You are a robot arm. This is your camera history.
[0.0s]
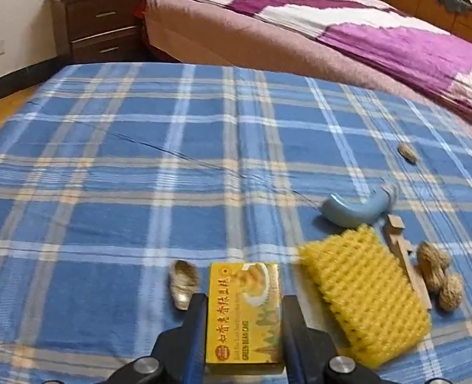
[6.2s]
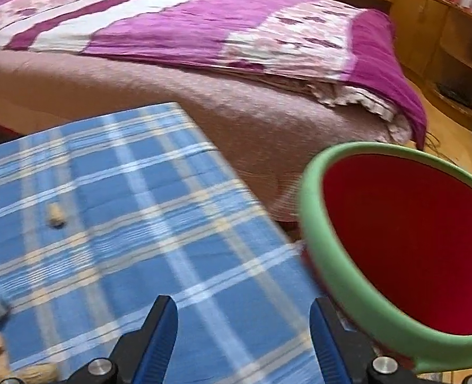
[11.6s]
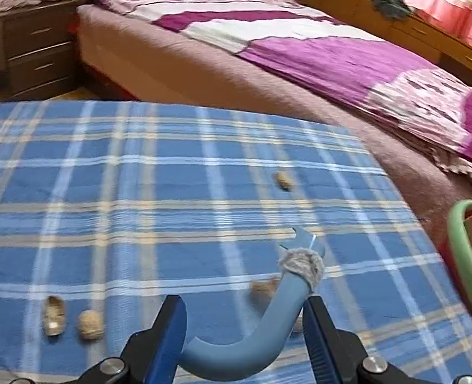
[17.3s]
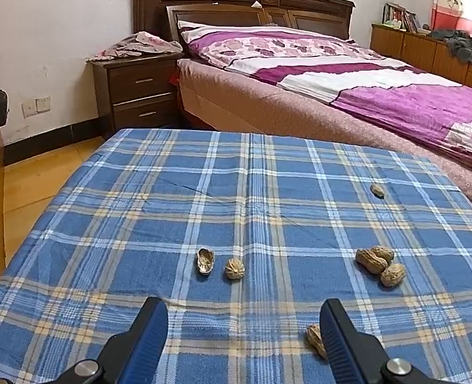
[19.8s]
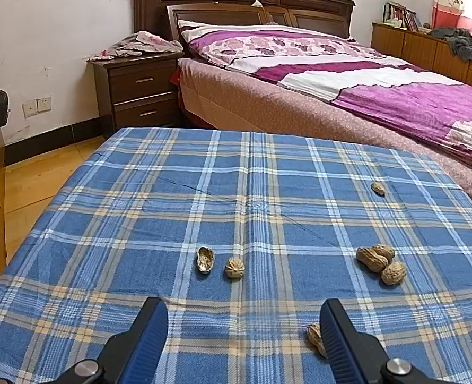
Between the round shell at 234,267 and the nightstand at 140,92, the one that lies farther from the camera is the nightstand.
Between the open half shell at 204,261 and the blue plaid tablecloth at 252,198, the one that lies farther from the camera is the blue plaid tablecloth.
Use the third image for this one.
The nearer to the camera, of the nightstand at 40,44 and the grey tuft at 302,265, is the grey tuft.
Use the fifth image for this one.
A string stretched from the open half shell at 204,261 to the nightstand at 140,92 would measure 62.8 inches.
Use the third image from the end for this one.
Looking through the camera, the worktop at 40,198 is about 10.2 inches away.
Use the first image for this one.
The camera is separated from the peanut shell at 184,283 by 6.4 inches.
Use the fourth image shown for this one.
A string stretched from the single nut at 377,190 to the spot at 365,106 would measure 28.5 inches.
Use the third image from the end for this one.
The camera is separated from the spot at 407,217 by 13.9 inches.
